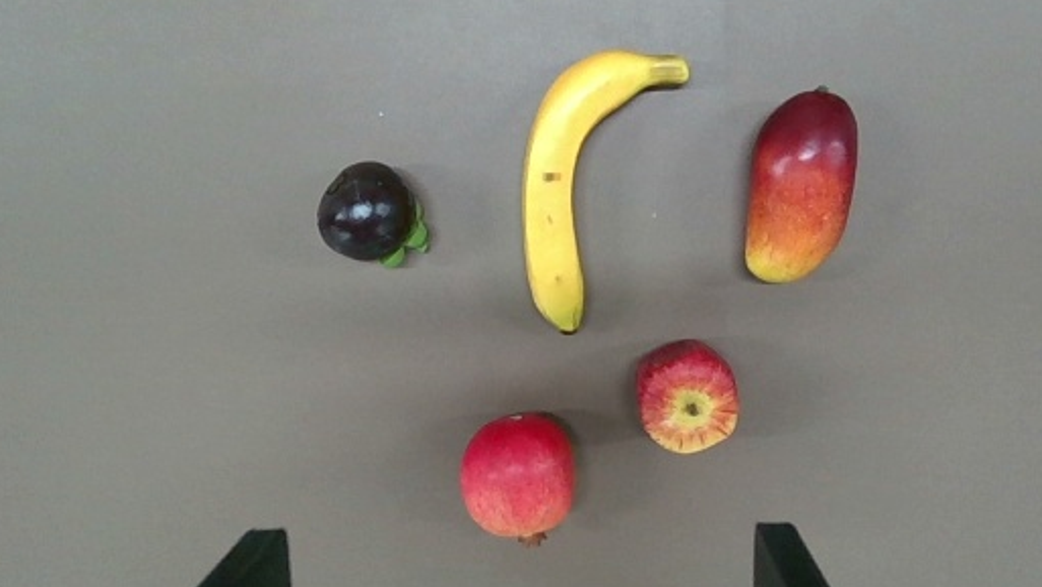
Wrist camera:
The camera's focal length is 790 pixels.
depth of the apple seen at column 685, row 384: 483mm
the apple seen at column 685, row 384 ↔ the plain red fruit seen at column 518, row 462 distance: 114mm
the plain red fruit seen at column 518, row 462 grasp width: 72mm
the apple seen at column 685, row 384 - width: 61mm
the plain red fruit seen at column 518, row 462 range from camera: 490mm
